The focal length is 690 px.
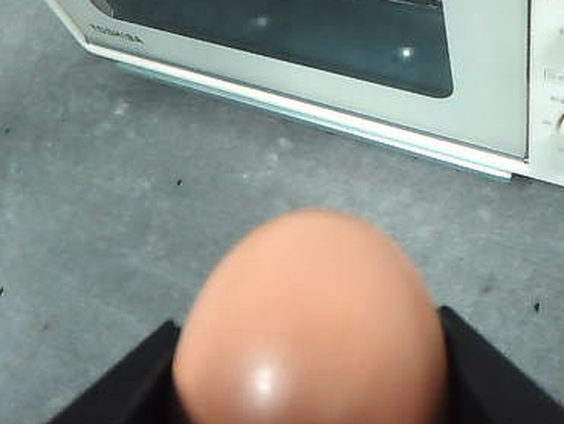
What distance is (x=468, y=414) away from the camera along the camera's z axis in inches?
3.68

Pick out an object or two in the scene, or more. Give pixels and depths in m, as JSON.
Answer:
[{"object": "reddish-brown egg", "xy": [307, 380], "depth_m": 0.088}]

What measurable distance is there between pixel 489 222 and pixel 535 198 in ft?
0.089

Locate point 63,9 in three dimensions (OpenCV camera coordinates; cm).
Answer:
(-13.5, -12.5, 42.6)

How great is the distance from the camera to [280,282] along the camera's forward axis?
96mm

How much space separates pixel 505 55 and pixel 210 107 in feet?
0.738

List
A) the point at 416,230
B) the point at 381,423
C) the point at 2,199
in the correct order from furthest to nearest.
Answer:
the point at 2,199
the point at 416,230
the point at 381,423

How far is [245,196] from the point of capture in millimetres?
406

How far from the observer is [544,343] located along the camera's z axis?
1.053 feet

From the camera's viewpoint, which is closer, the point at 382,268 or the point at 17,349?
the point at 382,268

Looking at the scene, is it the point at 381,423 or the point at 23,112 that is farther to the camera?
the point at 23,112

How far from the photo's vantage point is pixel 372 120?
14.37 inches

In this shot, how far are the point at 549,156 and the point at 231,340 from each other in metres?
0.252

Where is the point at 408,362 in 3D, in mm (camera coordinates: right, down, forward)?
(17, 20, 93)

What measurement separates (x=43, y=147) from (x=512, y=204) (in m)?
0.305

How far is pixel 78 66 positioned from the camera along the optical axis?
0.498 meters

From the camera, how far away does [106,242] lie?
418mm

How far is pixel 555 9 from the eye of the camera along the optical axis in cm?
22.8
